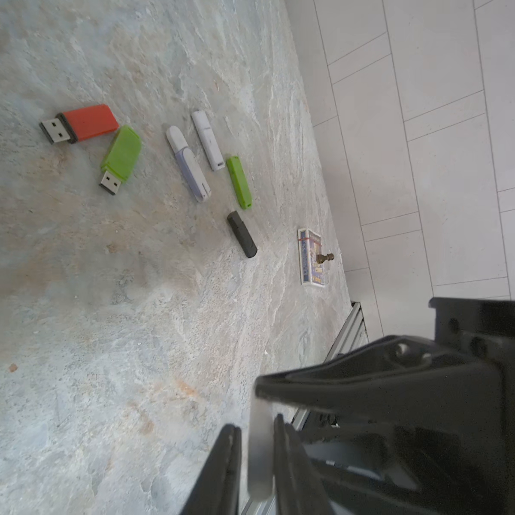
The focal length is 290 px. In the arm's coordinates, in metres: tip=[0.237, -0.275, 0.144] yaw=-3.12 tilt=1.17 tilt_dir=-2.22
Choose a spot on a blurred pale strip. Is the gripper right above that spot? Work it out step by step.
Blurred pale strip: pixel (259, 449)
Spot straight below the gripper: (73, 410)
Offset right in the image ~ -0.012 m (measured in the arm's xy plane; from this camera angle, the point appears right of the landing spot)
Offset up in the image ~ -0.002 m
Image right, in the arm's axes = (cos(yaw), sin(yaw)) = (cos(-3.12), sin(-3.12)) = (-1.000, -0.022)
Image up, in the arm's axes = (-sin(yaw), cos(yaw)) = (0.022, -1.000)
Move = offset right * image right + offset up * image up = -0.012 * (-1.000, -0.022) + (-0.002) * (0.022, -1.000) = (0.012, 0.002) m
New position = tip + move = (0.237, -0.275) + (0.012, 0.002) = (0.249, -0.273) m
Distance to move = sqrt(0.012**2 + 0.002**2) = 0.012 m
Lined up (within 0.02 m)? 0.012 < 0.02, so yes
